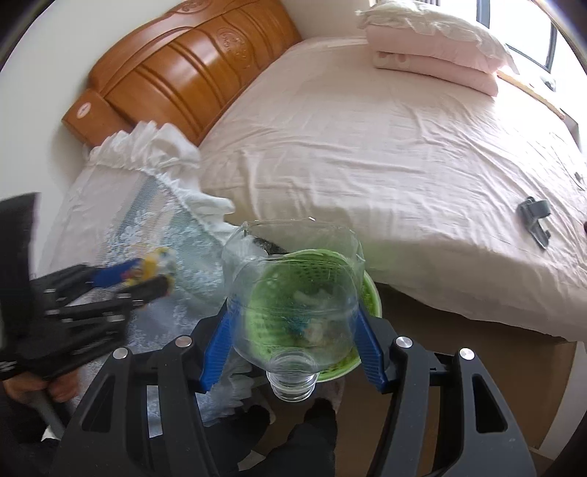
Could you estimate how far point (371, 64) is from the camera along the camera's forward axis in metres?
0.787

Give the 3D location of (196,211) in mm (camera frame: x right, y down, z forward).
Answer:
(-159, -51, 350)

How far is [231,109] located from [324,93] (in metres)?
0.397

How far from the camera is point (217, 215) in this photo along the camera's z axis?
0.404m

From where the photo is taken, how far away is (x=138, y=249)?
0.266 meters

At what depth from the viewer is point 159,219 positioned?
293 mm

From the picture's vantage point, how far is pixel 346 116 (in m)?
0.656

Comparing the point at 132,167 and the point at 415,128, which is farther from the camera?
the point at 415,128

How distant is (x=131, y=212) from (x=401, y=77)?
107.1 centimetres

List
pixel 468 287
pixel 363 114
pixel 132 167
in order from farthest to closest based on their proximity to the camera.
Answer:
pixel 363 114 → pixel 468 287 → pixel 132 167

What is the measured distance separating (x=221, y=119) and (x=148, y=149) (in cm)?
65.1

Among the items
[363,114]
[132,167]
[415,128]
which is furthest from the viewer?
[363,114]

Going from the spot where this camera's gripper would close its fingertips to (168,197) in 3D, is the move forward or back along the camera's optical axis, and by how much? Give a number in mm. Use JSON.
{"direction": "forward", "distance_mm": 171}

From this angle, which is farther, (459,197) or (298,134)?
(298,134)

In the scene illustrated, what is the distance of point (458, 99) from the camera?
0.590 m

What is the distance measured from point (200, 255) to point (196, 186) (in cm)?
12.3

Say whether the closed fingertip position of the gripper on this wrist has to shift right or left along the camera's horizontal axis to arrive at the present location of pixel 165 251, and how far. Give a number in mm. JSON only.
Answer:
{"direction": "left", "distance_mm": 112}

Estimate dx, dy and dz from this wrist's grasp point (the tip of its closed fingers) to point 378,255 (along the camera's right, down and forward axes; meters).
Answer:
(0.193, -0.005, 0.356)

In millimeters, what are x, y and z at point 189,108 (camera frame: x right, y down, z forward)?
(-392, -509, 688)

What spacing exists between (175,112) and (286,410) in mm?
1268

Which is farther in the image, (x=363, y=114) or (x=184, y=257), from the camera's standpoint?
(x=363, y=114)

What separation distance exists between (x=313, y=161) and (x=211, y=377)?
595 millimetres

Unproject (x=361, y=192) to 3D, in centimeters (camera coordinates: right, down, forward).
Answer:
(16.3, -11.8, 51.6)

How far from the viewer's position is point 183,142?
0.305 m

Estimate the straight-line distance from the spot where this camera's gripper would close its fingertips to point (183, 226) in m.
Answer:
0.279

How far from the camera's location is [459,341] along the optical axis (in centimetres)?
69.3

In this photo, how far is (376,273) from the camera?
523mm
